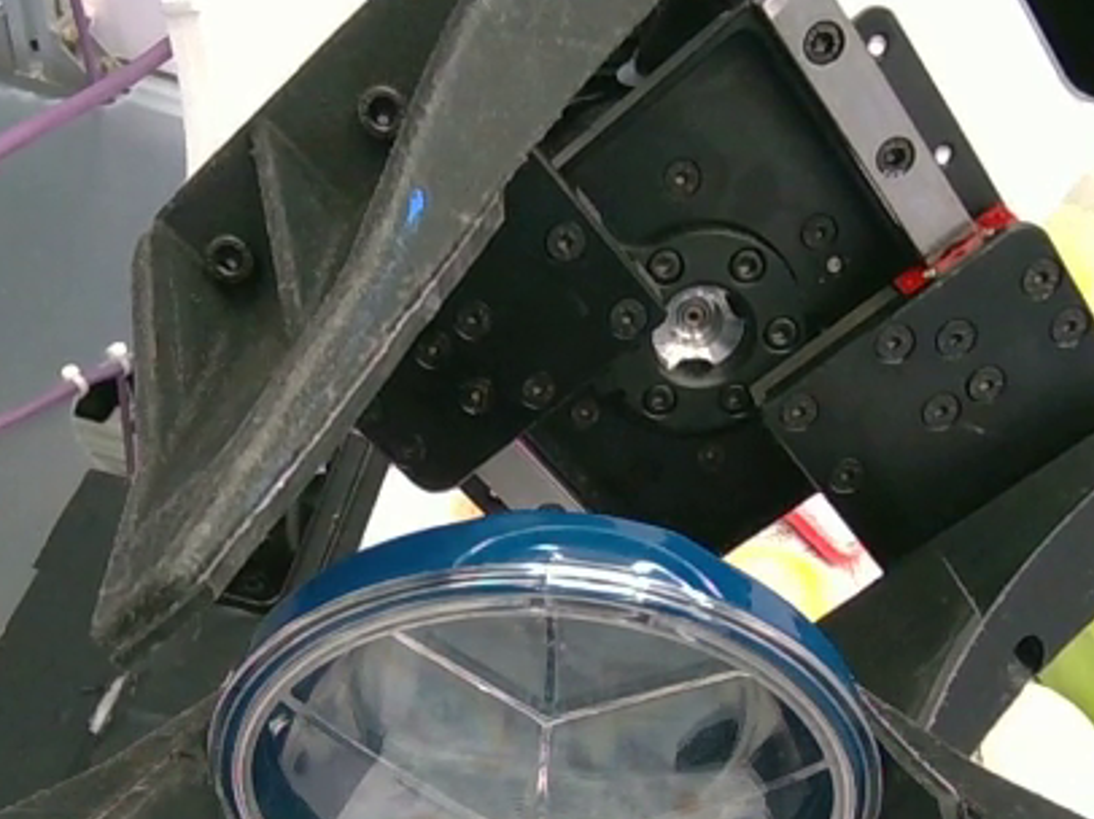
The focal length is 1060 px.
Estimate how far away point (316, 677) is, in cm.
10.3
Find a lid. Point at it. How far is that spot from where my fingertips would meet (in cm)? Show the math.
Where the fingertips would meet: at (548, 706), depth ≈ 14.9 cm
Lid: at (548, 731), depth ≈ 10.8 cm
Ahead = object depth − fingertip depth = 10.8 − 14.9 = -4.1 cm
Right of the fingertips ≈ 0.0 cm
Down from the fingertips ≈ -0.3 cm
Distance = √(ahead² + right² + down²) = √((-4.1)² + 0.0² + (-0.3)²) = 4.1 cm
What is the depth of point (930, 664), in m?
0.16
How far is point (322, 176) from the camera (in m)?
0.14
